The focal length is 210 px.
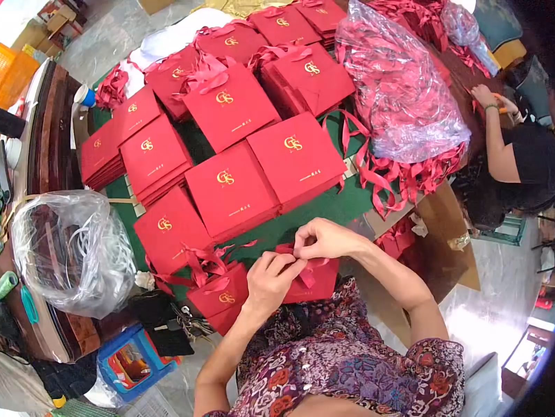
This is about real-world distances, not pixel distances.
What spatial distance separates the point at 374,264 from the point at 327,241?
3.87 inches

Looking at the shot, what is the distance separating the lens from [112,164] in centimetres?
40.4

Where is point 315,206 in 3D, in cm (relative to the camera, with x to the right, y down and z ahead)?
(8.3, -0.3, 46.3)

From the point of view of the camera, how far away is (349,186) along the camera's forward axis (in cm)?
45.7

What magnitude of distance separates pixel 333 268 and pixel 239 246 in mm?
209

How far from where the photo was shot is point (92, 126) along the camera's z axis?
498 mm

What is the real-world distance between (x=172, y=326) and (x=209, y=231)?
27.1 cm

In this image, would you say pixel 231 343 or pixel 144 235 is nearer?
pixel 231 343

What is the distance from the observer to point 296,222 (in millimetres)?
458

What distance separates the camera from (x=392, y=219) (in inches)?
17.55

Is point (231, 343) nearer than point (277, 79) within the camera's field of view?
Yes

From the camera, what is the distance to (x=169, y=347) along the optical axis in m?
0.414

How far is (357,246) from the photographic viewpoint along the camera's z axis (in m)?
0.336

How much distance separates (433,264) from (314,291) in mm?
714

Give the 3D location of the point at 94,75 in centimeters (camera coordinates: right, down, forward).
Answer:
(-165.8, -127.6, 114.3)

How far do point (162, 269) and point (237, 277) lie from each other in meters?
0.152

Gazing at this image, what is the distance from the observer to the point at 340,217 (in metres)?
0.454

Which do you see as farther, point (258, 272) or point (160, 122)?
point (160, 122)

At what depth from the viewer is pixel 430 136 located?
339 mm

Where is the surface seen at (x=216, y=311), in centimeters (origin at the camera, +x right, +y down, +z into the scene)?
(-12.6, 22.5, 41.2)

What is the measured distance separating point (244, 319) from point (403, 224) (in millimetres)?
724
